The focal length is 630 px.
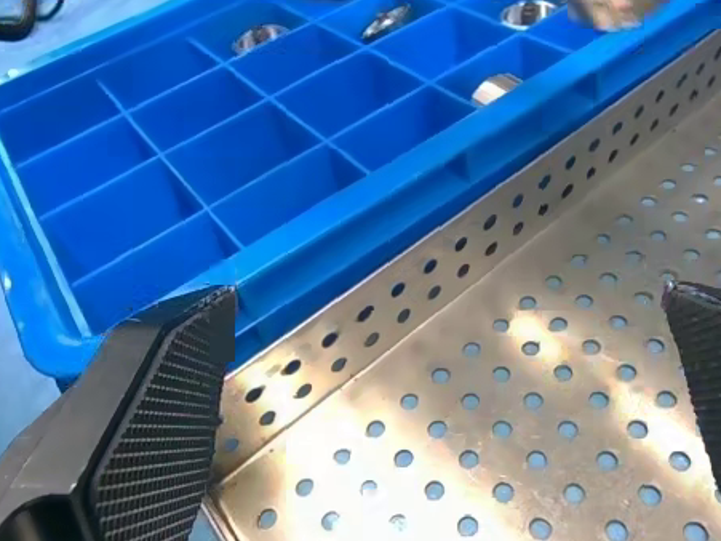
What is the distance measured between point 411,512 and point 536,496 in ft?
0.13

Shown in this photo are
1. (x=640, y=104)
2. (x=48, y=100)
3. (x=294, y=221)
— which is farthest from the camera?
(x=48, y=100)

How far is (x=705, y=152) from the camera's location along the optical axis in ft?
0.94

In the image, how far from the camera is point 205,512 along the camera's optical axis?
0.21 metres

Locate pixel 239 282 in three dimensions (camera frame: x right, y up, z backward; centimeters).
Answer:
(-4.0, -0.4, -21.1)

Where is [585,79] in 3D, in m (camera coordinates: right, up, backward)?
(0.094, 0.080, -0.256)

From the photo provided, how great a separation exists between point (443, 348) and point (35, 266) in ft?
0.49

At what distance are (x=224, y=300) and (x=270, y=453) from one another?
0.465 feet

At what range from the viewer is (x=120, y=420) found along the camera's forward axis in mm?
67

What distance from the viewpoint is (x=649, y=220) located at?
26.4 centimetres

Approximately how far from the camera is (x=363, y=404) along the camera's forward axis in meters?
0.23

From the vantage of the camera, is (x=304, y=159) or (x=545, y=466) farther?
(x=304, y=159)

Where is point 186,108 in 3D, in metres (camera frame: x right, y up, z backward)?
(-0.093, 0.087, -0.334)

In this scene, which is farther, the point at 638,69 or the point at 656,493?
the point at 638,69

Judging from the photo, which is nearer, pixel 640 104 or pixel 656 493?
pixel 656 493

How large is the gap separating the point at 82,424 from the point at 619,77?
26.6cm

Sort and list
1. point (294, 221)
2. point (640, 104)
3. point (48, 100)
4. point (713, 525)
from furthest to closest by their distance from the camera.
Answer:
point (48, 100) > point (640, 104) > point (294, 221) > point (713, 525)

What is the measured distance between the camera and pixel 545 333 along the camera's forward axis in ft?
0.78

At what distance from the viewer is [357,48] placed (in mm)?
328

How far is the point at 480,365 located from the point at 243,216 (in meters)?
0.12

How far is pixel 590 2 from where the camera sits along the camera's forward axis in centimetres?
17.2

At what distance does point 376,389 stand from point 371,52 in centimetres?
17.4

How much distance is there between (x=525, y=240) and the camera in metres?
0.27
